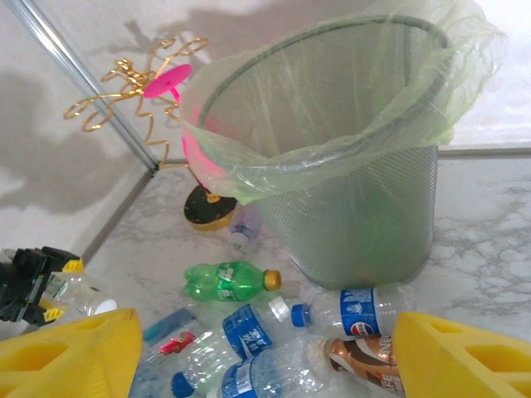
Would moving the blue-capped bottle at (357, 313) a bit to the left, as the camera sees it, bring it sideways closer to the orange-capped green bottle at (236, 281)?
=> Yes.
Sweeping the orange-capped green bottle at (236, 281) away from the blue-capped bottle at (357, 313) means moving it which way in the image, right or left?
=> Left.
